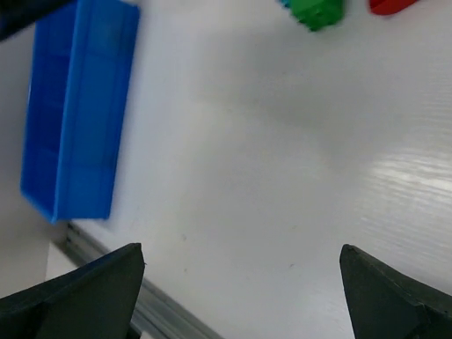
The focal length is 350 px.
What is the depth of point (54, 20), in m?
0.586
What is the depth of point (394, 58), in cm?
25.4
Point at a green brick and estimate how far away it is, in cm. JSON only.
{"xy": [315, 13], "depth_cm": 27.2}
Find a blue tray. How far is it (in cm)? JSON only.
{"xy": [84, 41], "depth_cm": 46.6}
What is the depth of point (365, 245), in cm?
26.7
